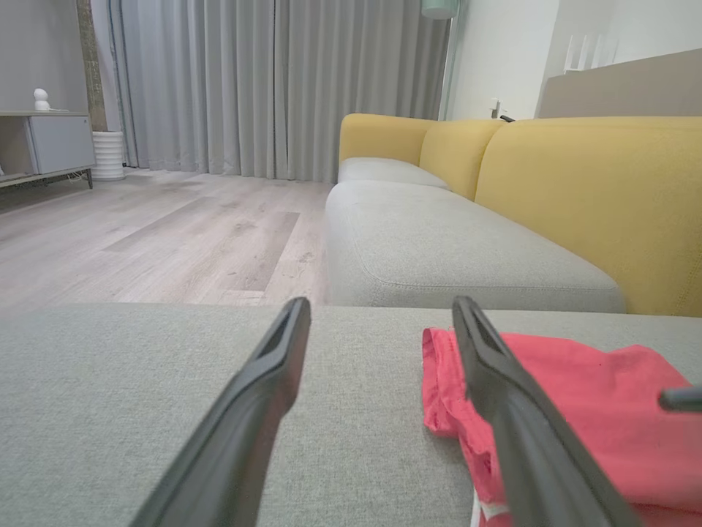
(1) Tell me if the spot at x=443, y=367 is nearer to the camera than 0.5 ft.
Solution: no
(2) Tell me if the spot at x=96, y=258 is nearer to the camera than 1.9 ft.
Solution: no
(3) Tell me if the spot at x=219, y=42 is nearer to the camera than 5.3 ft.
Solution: no
